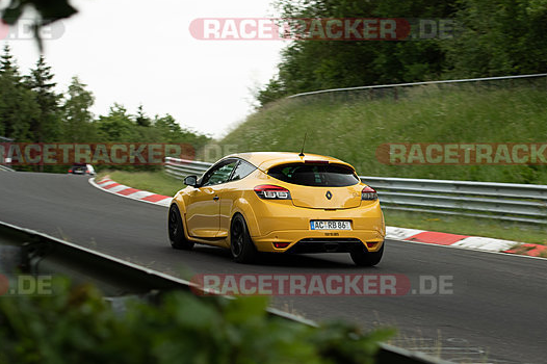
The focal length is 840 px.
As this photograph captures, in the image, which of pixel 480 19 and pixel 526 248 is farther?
pixel 480 19

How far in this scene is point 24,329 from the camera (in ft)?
7.55

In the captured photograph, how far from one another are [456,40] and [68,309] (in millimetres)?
30219

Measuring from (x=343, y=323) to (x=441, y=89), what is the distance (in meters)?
23.9

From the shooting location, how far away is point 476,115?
78.4 ft

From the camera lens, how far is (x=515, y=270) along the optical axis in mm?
11209

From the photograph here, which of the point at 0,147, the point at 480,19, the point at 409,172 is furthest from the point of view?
the point at 0,147

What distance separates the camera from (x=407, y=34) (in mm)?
36226

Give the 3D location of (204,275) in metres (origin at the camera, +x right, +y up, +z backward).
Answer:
(-0.77, -1.04, -9.51)

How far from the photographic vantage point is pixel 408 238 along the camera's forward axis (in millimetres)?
16005

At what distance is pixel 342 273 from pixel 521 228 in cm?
732

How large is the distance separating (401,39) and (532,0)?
1277cm

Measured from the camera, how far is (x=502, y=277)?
10602 millimetres

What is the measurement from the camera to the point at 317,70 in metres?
38.8

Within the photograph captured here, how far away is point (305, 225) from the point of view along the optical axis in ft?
34.3

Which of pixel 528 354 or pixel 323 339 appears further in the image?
pixel 528 354

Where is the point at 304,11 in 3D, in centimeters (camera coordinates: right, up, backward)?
(139, 765, -3795)

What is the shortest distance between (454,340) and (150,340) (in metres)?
5.11

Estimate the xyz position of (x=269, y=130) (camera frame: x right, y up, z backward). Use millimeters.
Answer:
(-137, 2027, -33279)

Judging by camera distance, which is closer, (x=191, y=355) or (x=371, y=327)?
(x=191, y=355)

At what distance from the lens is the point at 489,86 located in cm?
2344

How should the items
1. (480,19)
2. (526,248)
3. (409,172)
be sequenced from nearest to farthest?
1. (526,248)
2. (409,172)
3. (480,19)

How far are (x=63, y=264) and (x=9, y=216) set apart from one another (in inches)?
442
